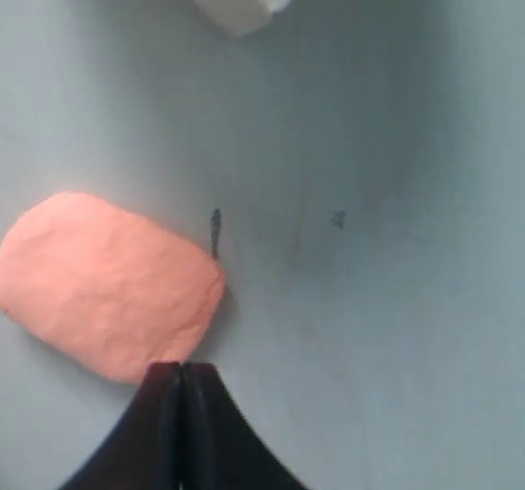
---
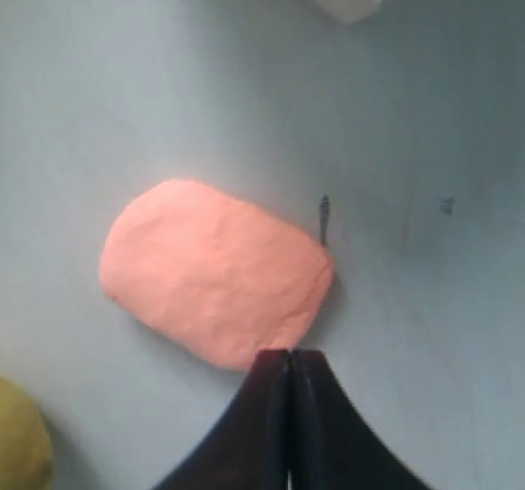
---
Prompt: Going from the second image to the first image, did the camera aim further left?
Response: no

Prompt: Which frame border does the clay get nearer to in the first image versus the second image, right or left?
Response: left

